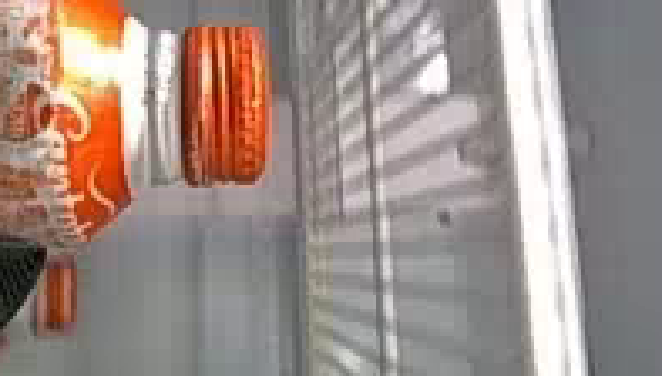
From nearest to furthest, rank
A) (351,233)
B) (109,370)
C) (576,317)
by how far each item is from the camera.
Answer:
1. (576,317)
2. (351,233)
3. (109,370)

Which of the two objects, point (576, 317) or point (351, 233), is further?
point (351, 233)

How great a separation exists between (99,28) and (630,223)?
41.2 centimetres

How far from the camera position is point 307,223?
0.509 metres

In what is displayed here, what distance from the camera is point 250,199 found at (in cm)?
51.3

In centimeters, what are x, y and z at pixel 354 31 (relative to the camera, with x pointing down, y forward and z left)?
(-8.5, 39.0, -1.2)

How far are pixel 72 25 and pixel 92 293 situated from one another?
1.245 feet

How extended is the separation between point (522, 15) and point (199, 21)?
0.373 meters

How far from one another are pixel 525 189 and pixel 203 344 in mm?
361

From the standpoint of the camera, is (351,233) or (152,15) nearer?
(351,233)

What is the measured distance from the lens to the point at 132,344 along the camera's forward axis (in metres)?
0.500

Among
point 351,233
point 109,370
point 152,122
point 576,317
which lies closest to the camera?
point 152,122

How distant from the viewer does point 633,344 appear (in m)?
0.491

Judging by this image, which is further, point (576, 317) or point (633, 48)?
point (633, 48)

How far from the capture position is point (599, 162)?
1.665ft

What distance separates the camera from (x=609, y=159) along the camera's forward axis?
49.7 cm

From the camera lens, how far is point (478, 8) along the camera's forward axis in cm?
22.4

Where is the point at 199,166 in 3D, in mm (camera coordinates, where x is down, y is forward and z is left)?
(-5, 165, 30)

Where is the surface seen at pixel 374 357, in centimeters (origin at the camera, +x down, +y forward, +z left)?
(8.2, 37.0, -2.0)

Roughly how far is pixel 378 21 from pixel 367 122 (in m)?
0.050

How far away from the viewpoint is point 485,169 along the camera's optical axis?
22.1 cm

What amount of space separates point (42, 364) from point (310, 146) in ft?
0.758

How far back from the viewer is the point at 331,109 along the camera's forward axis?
450 mm
